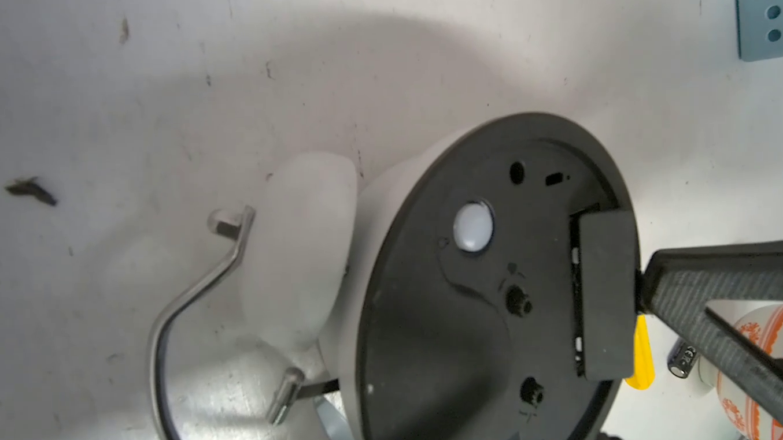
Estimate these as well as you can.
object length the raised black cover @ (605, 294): 5.4 centimeters
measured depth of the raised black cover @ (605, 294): 12.9 centimeters
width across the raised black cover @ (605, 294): 1.8 centimeters
